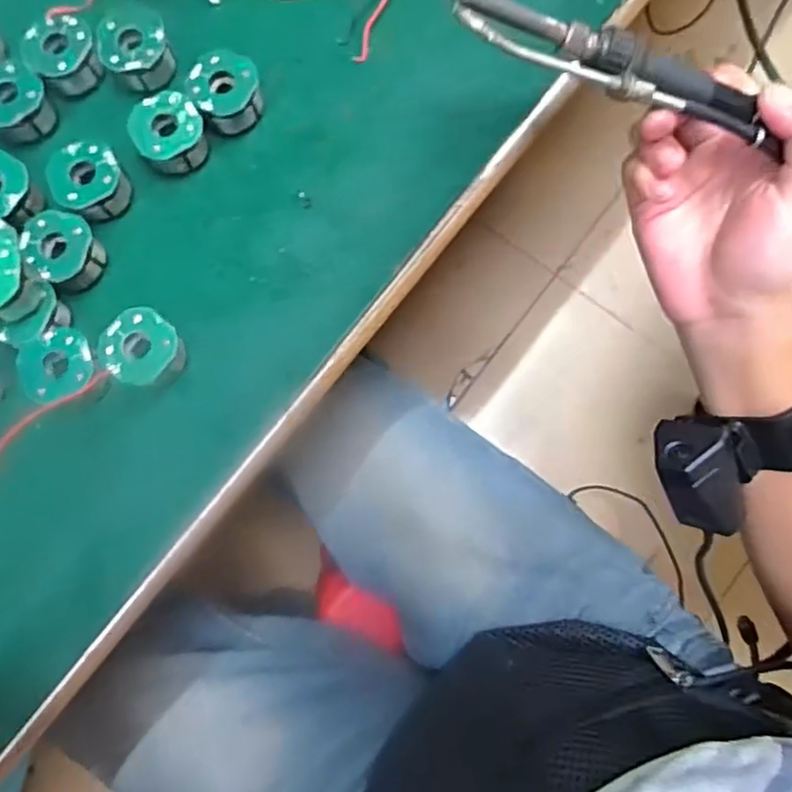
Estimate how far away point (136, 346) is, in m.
0.265
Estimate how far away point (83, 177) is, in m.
0.280
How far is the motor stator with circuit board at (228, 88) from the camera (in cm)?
29.6
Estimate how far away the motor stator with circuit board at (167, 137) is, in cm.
29.3
